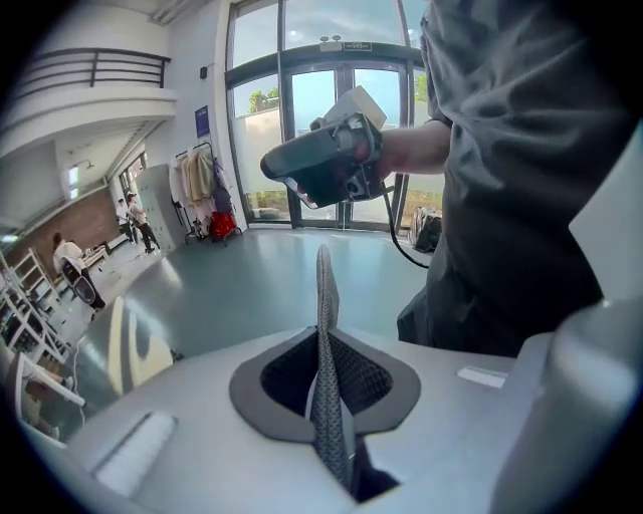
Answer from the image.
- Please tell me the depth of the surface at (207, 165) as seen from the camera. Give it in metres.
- 1.516 m
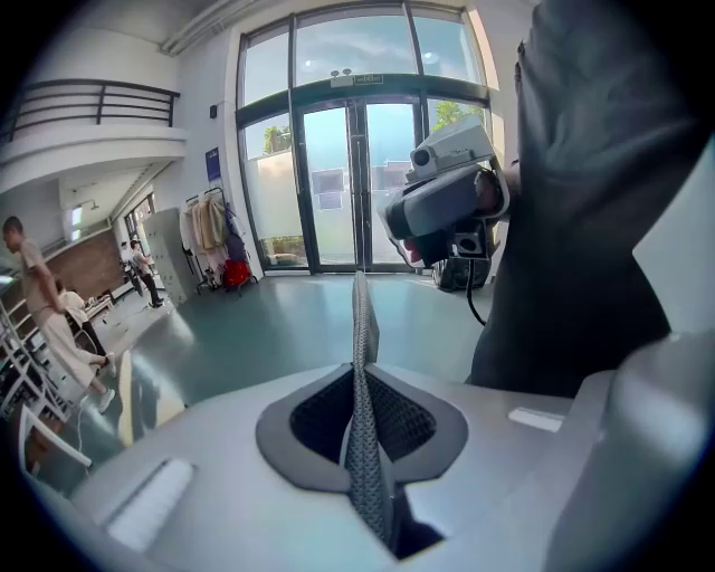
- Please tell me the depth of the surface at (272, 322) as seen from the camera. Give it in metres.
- 1.605 m
